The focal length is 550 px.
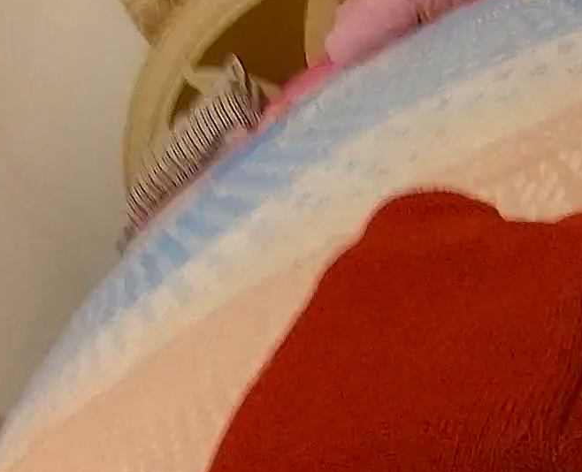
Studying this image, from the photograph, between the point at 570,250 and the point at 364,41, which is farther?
the point at 364,41

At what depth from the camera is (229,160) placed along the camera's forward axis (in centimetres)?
146.0

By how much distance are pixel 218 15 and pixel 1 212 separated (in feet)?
4.663

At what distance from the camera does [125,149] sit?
7.559 ft

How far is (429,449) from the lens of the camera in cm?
13.0

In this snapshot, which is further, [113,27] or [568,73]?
[113,27]

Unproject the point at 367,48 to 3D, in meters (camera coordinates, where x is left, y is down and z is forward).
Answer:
(-0.170, -0.501, 1.383)

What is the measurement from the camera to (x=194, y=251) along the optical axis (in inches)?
33.82

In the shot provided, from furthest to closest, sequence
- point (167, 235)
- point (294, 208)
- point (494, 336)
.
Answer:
point (167, 235) > point (294, 208) > point (494, 336)

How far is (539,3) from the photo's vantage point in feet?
2.678

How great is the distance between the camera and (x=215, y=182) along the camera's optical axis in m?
1.302

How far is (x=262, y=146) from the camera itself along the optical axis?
124.3cm

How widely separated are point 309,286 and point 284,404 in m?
0.229

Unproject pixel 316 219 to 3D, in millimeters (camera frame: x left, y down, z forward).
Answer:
(-24, -16, 544)

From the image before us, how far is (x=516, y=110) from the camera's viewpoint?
44.4 cm

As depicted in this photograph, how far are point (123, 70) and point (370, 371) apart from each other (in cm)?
226.6

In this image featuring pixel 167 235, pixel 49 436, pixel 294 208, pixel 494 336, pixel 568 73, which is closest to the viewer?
pixel 494 336

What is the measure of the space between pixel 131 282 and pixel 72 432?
50.7 cm

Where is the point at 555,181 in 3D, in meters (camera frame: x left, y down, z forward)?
(-0.155, -0.039, 0.302)

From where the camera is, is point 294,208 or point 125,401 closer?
point 125,401

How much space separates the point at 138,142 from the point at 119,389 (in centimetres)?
181.8

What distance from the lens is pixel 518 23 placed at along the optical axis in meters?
0.752

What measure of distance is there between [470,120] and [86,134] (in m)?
2.194
